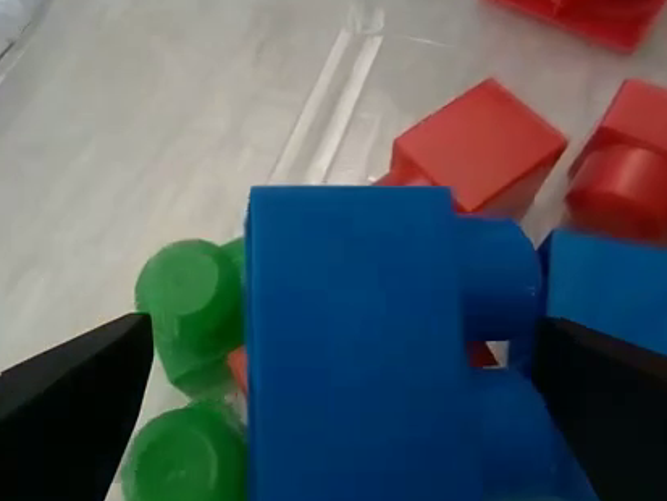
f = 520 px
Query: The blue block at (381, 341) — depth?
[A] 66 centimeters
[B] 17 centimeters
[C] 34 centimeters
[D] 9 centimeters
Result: [D] 9 centimeters
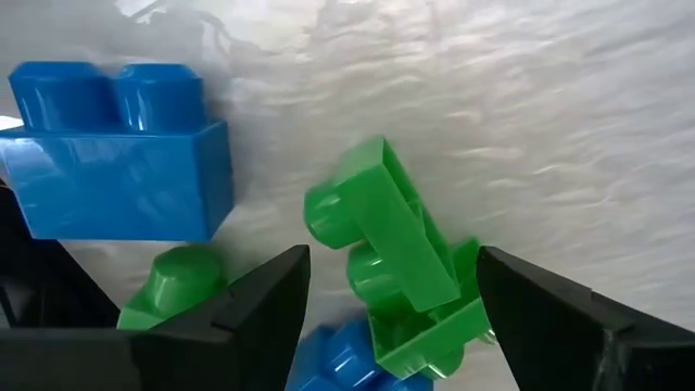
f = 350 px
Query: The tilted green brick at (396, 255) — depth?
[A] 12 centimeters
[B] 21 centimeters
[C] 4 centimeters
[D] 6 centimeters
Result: [A] 12 centimeters
